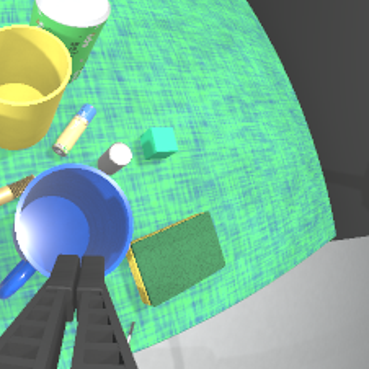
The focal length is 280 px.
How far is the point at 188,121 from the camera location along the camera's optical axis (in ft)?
1.294

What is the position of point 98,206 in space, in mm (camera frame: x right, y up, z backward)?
(-73, -19, -235)

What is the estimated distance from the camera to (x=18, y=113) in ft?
0.603

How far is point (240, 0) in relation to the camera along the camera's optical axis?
2.056 ft

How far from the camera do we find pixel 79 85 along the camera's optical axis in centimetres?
31.0

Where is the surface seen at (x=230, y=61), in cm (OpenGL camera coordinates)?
(9.8, 22.8, -50.1)

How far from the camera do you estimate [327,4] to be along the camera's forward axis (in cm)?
49.0

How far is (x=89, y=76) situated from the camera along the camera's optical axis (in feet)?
1.054

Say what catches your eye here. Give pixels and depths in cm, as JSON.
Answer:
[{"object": "battery", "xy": [74, 129], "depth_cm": 27.5}, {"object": "cylinder", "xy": [115, 158], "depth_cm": 27.1}, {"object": "mug", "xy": [67, 222], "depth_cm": 26.3}]

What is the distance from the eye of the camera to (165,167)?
353mm

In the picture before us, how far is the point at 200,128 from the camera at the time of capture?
0.404 meters
